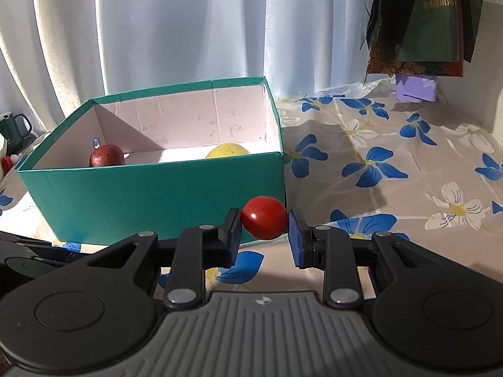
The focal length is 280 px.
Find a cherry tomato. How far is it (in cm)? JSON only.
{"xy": [264, 216], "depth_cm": 12.8}
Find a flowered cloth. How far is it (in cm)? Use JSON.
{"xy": [415, 171], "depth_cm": 34.9}
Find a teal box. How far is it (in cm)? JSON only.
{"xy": [166, 190], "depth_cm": 22.4}
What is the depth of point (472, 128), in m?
0.429
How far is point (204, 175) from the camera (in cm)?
21.9
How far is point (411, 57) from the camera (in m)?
0.351
